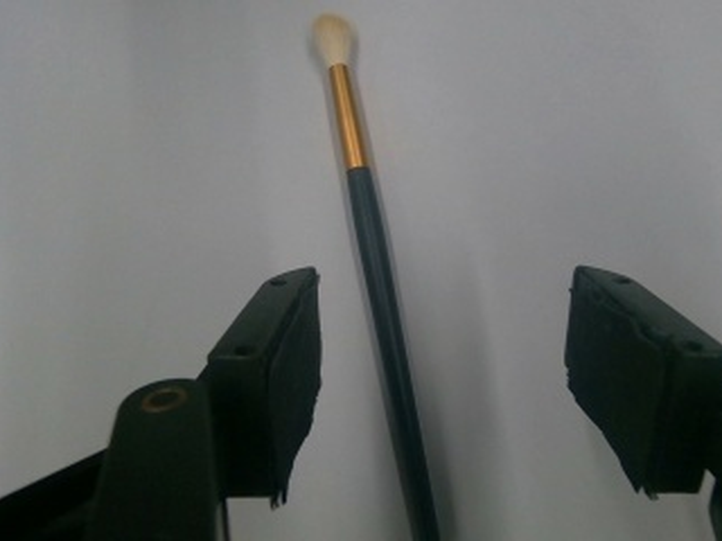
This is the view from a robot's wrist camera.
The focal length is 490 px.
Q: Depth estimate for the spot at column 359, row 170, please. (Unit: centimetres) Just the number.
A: 14.8
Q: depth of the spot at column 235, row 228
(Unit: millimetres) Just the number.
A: 155
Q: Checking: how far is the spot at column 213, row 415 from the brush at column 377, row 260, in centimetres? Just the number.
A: 8.4
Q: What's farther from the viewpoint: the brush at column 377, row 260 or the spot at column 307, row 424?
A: brush at column 377, row 260
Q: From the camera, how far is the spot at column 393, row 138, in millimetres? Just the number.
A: 155
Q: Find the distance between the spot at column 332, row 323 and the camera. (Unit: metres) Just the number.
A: 0.145
